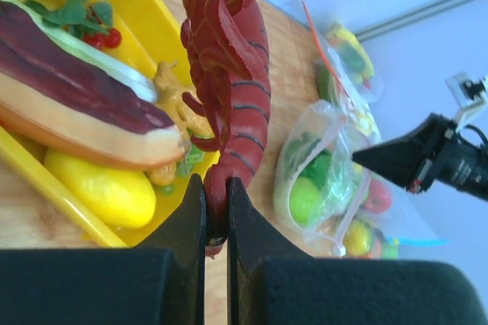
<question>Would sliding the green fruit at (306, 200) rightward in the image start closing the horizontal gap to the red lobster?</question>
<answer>No</answer>
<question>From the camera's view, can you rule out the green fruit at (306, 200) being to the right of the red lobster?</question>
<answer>No</answer>
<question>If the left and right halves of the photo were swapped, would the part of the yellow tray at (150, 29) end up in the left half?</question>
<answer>No</answer>
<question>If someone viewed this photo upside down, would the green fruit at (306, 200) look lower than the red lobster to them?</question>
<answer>No</answer>
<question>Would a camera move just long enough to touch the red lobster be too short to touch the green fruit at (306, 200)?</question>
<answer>Yes</answer>
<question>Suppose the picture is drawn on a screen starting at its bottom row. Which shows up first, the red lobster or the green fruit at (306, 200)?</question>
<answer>The green fruit</answer>
